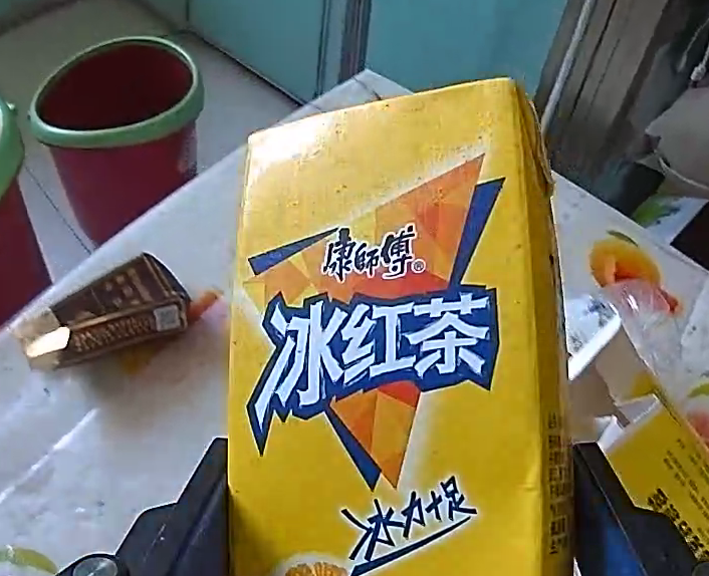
Relative to the camera, the spot at column 664, row 205 sits at a depth of 70.7 centimeters.
The spot at column 685, row 283 is at a depth of 37.8 centimeters.
The spot at column 320, row 299 sits 10.2 centimeters from the camera.
Behind the spot at column 505, row 206, at a greater camera distance, sits the spot at column 608, row 24, by 29.2 centimeters.
